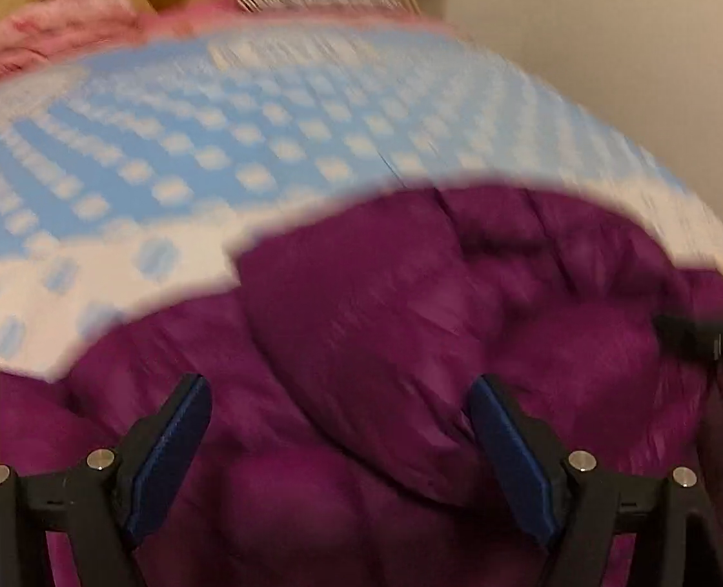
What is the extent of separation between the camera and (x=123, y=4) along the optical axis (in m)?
0.738

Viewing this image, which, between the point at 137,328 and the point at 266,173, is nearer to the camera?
the point at 137,328

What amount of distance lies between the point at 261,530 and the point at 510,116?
1.973 feet

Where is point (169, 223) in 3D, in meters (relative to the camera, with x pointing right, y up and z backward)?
(-0.154, 0.055, -0.291)

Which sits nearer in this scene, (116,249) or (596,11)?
(116,249)

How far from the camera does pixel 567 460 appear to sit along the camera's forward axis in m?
0.072

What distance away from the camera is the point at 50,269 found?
0.799ft

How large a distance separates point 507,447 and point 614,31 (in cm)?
166.1

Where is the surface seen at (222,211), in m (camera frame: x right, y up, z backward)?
(-0.113, 0.066, -0.309)

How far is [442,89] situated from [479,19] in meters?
1.281

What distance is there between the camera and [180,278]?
25.8 centimetres

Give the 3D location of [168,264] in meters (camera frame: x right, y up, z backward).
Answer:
(-0.138, 0.020, -0.264)

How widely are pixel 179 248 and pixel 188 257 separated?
1.2 centimetres

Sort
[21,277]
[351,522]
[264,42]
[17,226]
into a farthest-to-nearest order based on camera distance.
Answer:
[264,42]
[17,226]
[21,277]
[351,522]

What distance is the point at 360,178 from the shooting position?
364 mm

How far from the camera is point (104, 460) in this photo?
2.59 inches

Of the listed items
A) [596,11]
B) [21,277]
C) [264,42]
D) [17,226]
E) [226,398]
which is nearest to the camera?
[226,398]

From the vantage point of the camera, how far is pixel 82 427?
127 millimetres

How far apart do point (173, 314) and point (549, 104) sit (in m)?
0.718

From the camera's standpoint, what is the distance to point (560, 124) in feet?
1.827

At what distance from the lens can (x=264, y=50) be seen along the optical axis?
0.642 meters

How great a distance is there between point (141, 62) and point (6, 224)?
50.0 cm

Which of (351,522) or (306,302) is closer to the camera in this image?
(351,522)
